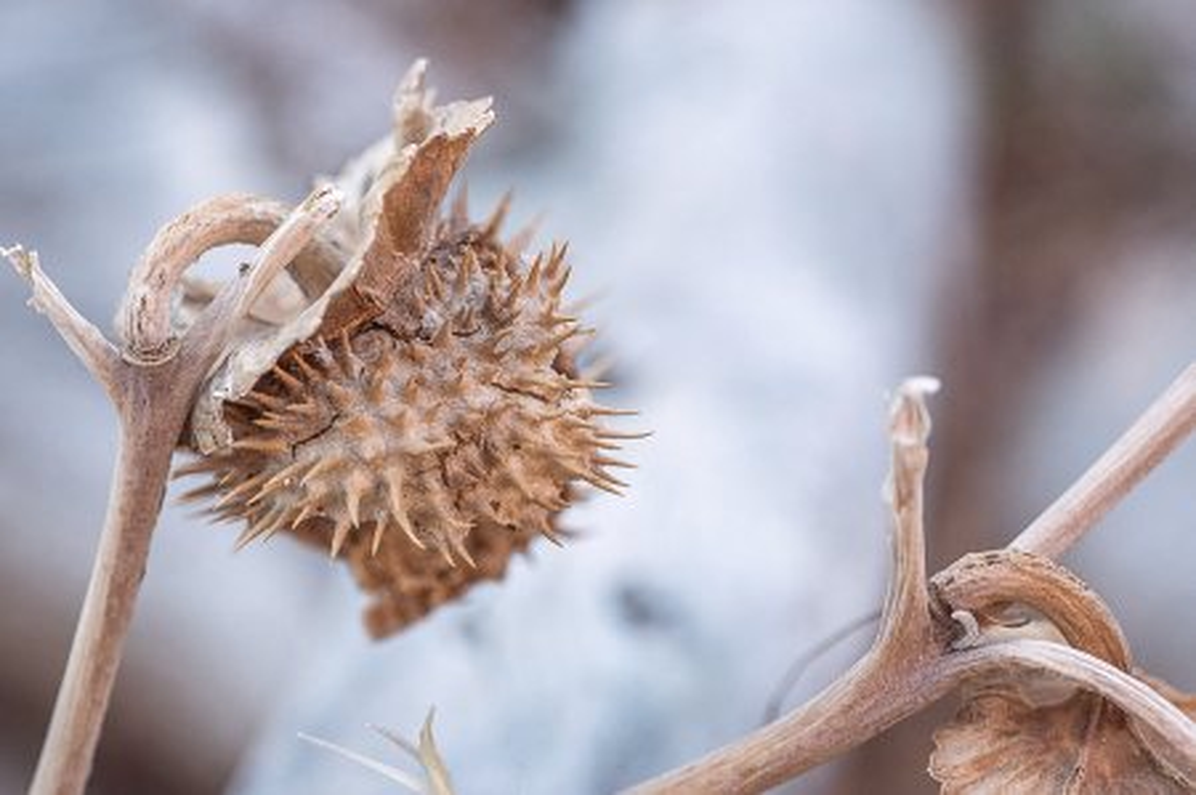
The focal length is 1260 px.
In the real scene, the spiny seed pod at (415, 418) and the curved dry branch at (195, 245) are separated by 24mm, point to point.
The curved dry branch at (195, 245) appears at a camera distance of 106mm.
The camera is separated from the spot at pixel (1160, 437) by 114mm.
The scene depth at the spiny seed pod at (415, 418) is 106mm.
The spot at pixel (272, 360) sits 102mm from the camera.
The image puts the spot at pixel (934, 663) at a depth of 108mm.
